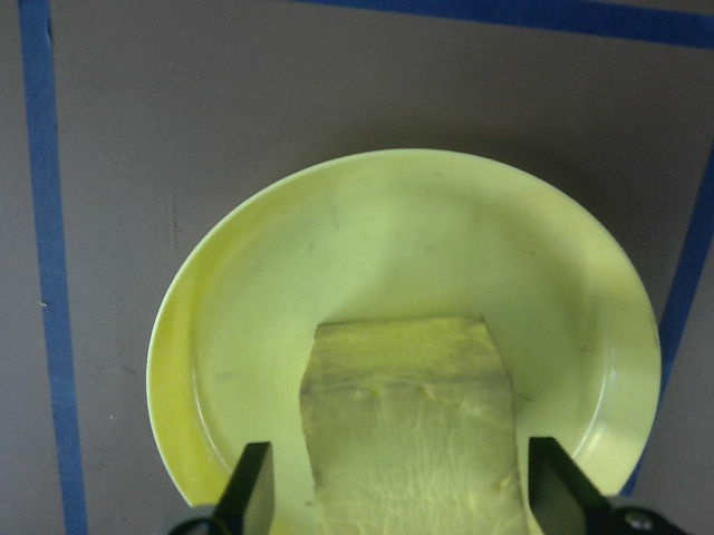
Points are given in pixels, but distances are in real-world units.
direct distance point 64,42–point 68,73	0.4 inches
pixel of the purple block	not in the image
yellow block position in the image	406,436
